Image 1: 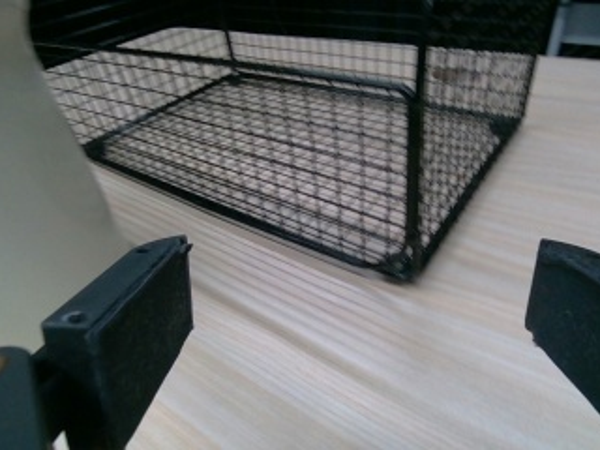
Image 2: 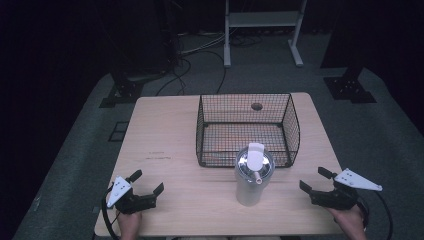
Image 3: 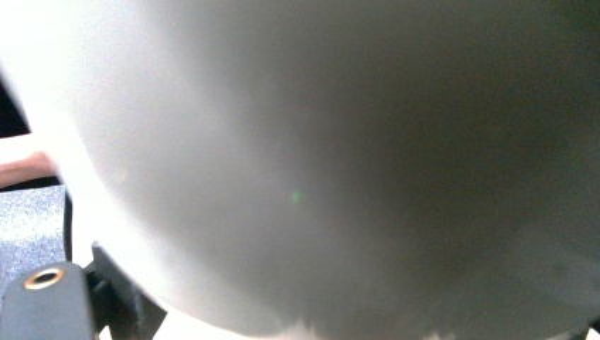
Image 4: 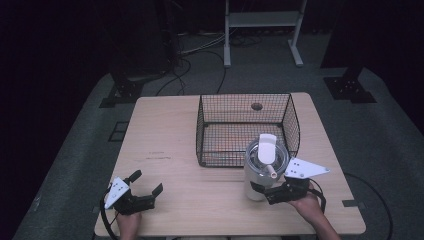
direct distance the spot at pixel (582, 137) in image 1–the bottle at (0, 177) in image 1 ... 35.8 centimeters
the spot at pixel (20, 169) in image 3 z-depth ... 34.1 centimeters
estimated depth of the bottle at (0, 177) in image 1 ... 15.2 centimeters
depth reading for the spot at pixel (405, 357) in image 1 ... 17.7 centimeters
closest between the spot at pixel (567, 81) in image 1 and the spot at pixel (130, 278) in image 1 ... the spot at pixel (130, 278) in image 1
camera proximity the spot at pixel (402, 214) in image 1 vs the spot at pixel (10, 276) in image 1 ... the spot at pixel (10, 276) in image 1
